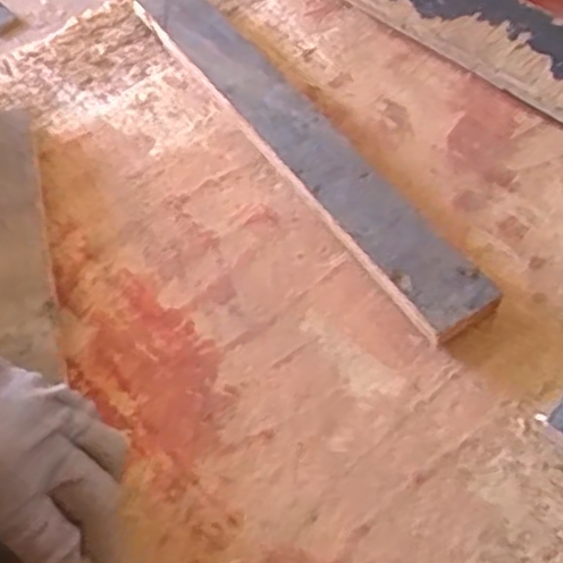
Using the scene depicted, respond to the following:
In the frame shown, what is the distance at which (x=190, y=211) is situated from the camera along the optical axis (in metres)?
0.533

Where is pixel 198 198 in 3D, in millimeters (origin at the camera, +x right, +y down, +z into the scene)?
(-56, -56, 537)

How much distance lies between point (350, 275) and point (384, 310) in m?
0.031

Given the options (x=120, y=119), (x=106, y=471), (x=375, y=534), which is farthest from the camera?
(x=120, y=119)

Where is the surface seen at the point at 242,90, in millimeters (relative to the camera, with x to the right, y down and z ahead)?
(-28, -138, 567)

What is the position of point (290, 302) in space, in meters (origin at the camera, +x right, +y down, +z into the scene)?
(0.005, 0.012, 0.485)

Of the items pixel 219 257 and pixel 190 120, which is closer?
pixel 219 257

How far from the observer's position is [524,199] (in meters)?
0.523

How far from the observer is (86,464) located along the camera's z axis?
359 mm

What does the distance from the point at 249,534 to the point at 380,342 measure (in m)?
0.129

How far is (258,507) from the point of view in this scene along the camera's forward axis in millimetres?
419

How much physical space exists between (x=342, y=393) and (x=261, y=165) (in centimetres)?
17.3

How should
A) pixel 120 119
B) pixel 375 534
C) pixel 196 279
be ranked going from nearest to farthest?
pixel 375 534 → pixel 196 279 → pixel 120 119

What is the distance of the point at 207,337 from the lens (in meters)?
0.473

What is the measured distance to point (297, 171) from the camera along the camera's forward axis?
20.59 inches

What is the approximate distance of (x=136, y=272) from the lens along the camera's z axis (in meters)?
0.498

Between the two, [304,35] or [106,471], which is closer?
[106,471]

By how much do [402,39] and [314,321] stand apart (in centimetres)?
25.7

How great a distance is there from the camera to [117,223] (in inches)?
20.49

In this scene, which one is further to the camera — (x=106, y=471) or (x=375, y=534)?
(x=375, y=534)

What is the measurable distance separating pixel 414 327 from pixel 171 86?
0.862 ft

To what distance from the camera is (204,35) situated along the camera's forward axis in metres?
0.588

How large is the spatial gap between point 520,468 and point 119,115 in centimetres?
35.4
